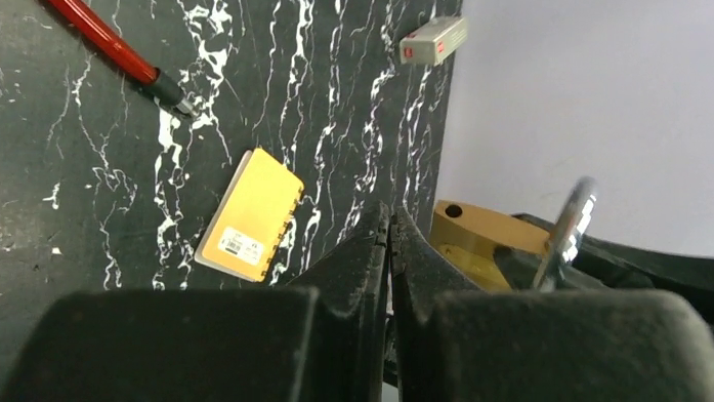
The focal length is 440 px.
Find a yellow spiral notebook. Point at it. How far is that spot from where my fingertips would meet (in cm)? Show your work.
Where the fingertips would meet: pixel (387, 213), depth ≈ 14.9 cm
Yellow spiral notebook: pixel (244, 233), depth ≈ 39.4 cm
Ahead = object depth - fingertip depth = 39.4 - 14.9 = 24.5 cm
Right of the fingertips ≈ -13.2 cm
Down from the fingertips ≈ 4.7 cm
Total distance = √(ahead² + right² + down²) = √(24.5² + (-13.2)² + 4.7²) = 28.2 cm
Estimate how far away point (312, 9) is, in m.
0.446
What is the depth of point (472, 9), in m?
0.804
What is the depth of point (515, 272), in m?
0.204
